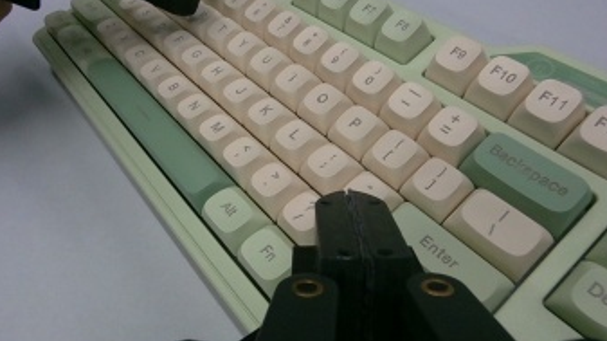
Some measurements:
- grip width for the Backspace key at (x=528, y=183): 0.018 m.
- distance the Backspace key at (x=528, y=183) to the Enter key at (x=440, y=244): 0.033 m.
- the Enter key at (x=440, y=244) z distance from camera: 0.118 m.
